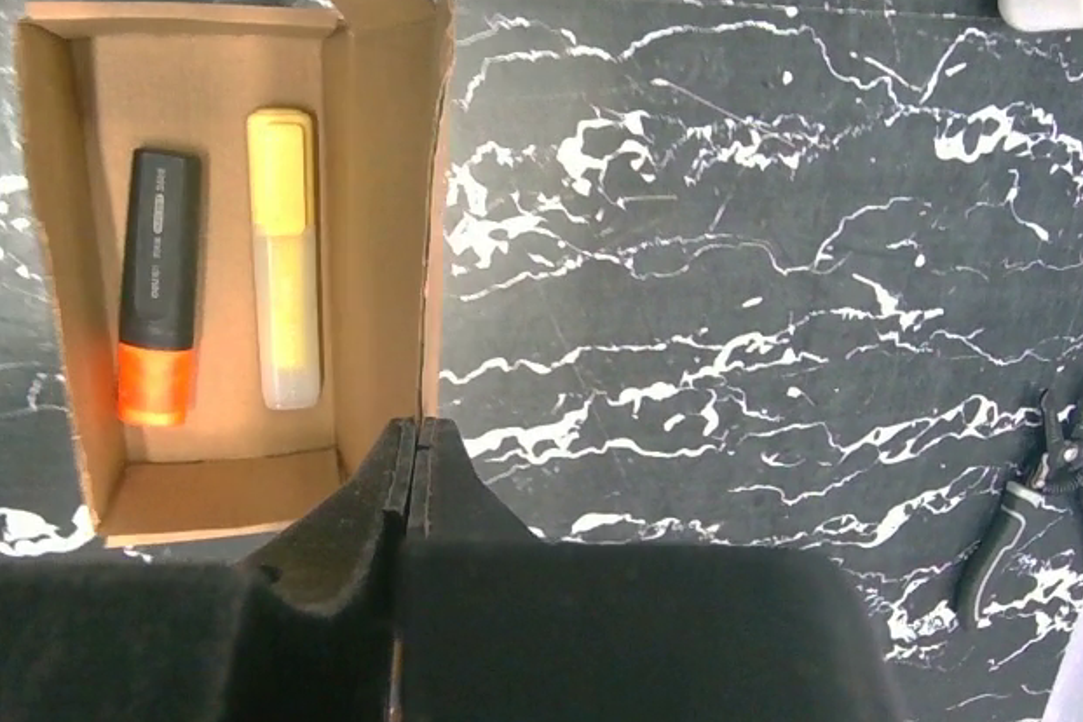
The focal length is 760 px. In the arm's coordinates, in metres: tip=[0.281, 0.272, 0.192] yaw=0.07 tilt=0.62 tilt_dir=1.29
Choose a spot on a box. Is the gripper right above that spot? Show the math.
Box: at (140, 74)
Spot straight below the gripper: (341, 285)
Error right in the picture: about -0.065 m
Error up in the picture: about 0.075 m
Picture right, in the arm's axes = (cos(yaw), sin(yaw)) = (cos(0.07), sin(0.07)) = (0.998, 0.070)
Picture up, in the arm's axes = (-sin(yaw), cos(yaw)) = (-0.070, 0.998)
Move = error right * picture right + error up * picture up = -0.065 * (0.998, 0.070) + 0.075 * (-0.070, 0.998) = (-0.070, 0.070) m
New position = tip + move = (0.281, 0.272) + (-0.070, 0.070) = (0.211, 0.342) m
Length of the move = sqrt((-0.070)^2 + 0.070^2) = 0.099 m
Lined up (within 0.02 m)? 0.099 >= 0.02, so no
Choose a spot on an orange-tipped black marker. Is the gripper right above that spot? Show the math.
Orange-tipped black marker: at (161, 253)
Spot straight below the gripper: (341, 285)
Error right in the picture: about -0.064 m
Error up in the picture: about 0.011 m
Picture right, in the arm's axes = (cos(yaw), sin(yaw)) = (cos(0.07), sin(0.07)) = (0.998, 0.070)
Picture up, in the arm's axes = (-sin(yaw), cos(yaw)) = (-0.070, 0.998)
Move = error right * picture right + error up * picture up = -0.064 * (0.998, 0.070) + 0.011 * (-0.070, 0.998) = (-0.065, 0.006) m
New position = tip + move = (0.281, 0.272) + (-0.065, 0.006) = (0.216, 0.278) m
Length of the move = sqrt((-0.065)^2 + 0.006^2) = 0.065 m
Lined up (within 0.02 m)? 0.065 >= 0.02, so no
